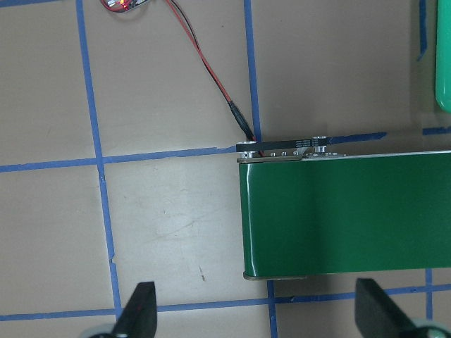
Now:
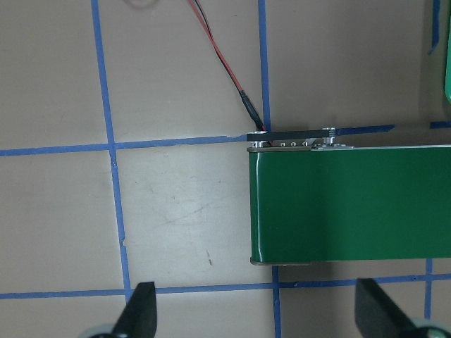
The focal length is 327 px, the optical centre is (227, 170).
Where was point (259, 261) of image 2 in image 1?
[253, 276]
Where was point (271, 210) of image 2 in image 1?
[263, 222]
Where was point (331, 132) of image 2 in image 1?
[322, 141]
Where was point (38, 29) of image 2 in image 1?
[24, 44]
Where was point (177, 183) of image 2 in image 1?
[167, 197]
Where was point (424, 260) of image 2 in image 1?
[423, 271]
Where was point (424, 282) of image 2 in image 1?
[424, 293]
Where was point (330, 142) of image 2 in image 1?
[321, 151]
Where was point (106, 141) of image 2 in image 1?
[93, 156]
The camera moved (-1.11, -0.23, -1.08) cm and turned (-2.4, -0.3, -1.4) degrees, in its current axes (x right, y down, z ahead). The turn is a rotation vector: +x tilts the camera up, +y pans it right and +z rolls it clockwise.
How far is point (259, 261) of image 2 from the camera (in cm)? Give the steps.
Same point in image 1: (253, 276)
Lens distortion: small
With the camera's turn undone = (253, 276) rotated by (2.4, 0.3, 1.4) degrees = (252, 262)
Parallax in x = 252 - 259 = -7 px, too small to triangulate
Depth by eye ~ 43.7 cm
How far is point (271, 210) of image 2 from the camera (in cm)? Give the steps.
Same point in image 1: (263, 222)
Lens distortion: small
With the camera's turn undone = (263, 222) rotated by (2.4, 0.3, 1.4) degrees = (263, 209)
Parallax in x = 263 - 271 = -8 px, too small to triangulate
Depth by eye ~ 42.8 cm
